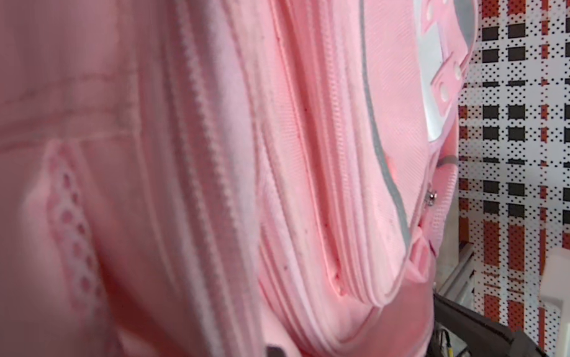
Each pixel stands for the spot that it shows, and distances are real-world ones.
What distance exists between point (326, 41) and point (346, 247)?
0.07 meters

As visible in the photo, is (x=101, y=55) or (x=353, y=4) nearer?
(x=101, y=55)

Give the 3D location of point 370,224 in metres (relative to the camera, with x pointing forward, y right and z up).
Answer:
(0.164, 0.031, -0.016)

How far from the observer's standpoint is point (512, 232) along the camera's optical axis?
2.282ft

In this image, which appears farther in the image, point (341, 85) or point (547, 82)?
point (547, 82)

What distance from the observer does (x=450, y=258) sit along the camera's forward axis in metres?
0.63

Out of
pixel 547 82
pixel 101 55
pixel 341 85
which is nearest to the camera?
pixel 101 55

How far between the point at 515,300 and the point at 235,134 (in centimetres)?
76.5

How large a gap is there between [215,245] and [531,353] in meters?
0.33

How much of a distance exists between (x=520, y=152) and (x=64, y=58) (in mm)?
709

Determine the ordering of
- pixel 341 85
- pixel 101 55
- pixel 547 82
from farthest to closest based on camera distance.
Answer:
1. pixel 547 82
2. pixel 341 85
3. pixel 101 55

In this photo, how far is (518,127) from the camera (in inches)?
25.72

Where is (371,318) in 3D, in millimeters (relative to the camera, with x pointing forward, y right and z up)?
(181, 34, -52)

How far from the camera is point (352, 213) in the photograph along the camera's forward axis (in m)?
0.15

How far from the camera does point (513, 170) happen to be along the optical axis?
0.67m

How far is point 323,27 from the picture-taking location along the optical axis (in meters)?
0.11

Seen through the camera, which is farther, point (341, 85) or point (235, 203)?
point (341, 85)

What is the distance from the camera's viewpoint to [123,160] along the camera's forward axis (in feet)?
0.23

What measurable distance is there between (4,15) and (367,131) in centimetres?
11.5

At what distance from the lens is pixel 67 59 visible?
6.5cm

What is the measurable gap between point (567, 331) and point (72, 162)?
0.30 metres

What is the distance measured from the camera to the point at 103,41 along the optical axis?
6.5cm

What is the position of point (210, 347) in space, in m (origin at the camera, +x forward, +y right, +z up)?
(0.073, -0.013, -0.027)
